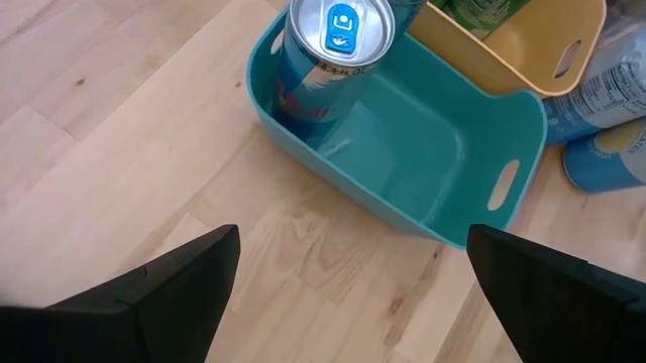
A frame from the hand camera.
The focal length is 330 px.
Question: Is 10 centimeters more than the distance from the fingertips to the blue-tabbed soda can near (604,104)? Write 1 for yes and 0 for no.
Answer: 0

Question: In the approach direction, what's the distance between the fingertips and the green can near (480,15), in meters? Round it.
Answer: That'd be 0.21 meters.

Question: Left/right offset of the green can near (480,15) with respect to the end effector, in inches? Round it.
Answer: About 5 inches right, I think.

